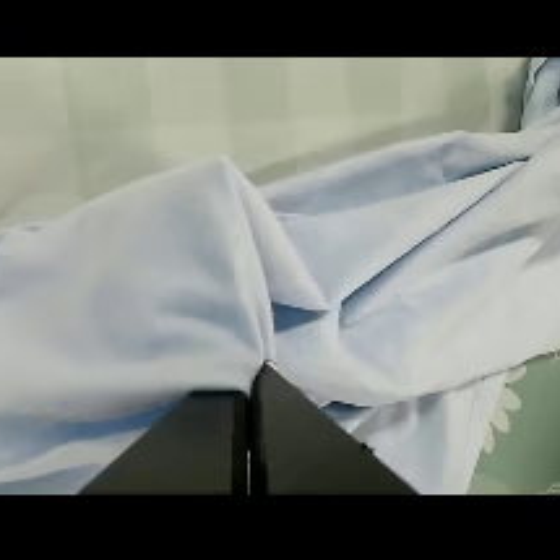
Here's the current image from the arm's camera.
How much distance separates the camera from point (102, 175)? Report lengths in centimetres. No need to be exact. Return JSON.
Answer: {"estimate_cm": 28}
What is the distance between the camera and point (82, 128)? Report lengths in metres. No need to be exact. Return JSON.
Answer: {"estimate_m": 0.27}
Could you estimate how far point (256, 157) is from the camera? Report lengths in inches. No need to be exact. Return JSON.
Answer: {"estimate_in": 13}
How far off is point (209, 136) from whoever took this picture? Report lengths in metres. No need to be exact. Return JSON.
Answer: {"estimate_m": 0.30}
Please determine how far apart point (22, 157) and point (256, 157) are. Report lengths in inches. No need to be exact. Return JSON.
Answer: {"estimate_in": 5}
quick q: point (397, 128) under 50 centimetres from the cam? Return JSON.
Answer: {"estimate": true}
